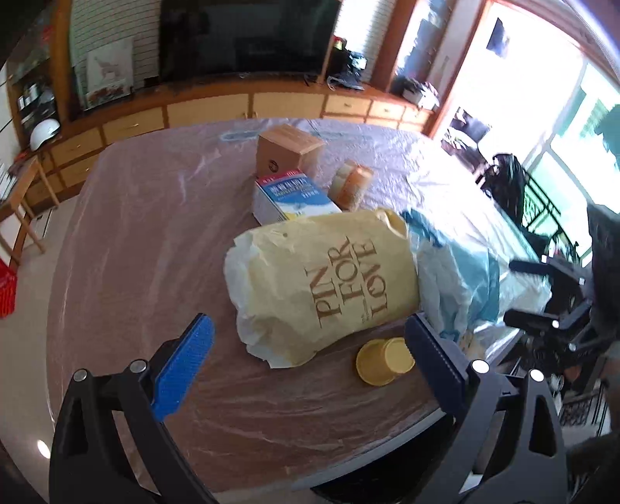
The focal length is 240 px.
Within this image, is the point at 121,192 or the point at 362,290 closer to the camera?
the point at 362,290

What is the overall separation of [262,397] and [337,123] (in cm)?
43.6

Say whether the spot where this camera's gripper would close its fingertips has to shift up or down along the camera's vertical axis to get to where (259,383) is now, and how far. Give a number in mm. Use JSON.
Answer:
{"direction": "down", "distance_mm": 51}

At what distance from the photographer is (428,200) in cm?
30.4

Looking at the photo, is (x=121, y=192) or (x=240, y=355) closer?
(x=240, y=355)

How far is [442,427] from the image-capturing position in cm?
12.3

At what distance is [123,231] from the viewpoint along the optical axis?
18.1cm

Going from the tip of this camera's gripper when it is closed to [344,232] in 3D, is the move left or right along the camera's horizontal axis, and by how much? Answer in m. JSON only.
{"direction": "right", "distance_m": 0.024}

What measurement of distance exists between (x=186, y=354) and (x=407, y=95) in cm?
268.6

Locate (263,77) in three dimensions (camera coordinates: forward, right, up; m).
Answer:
(1.445, -0.342, 1.352)

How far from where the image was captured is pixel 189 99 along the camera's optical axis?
1.119 meters

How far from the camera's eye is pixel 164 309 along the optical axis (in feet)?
0.501

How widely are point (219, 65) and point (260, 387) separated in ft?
5.913

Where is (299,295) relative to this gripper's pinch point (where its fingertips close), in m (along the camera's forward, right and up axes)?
(0.003, -0.005, 0.011)

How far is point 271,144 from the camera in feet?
0.711

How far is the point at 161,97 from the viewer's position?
1072 millimetres

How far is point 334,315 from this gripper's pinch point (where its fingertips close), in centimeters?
1.6

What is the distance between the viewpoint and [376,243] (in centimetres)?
14.9

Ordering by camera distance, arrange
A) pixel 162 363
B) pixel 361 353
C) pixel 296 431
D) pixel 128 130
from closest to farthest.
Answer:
pixel 162 363
pixel 296 431
pixel 361 353
pixel 128 130

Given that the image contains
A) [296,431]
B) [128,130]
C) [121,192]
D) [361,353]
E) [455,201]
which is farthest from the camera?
[128,130]

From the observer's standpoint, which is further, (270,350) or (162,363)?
(270,350)

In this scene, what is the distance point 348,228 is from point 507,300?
0.867ft

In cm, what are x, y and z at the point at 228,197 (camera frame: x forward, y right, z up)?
(23.0, -8.1, 5.7)

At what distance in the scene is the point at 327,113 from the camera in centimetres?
166.1

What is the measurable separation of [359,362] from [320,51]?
6.485ft

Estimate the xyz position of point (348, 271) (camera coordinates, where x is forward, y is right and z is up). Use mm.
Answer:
(140, 24, -11)

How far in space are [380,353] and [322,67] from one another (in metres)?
2.017
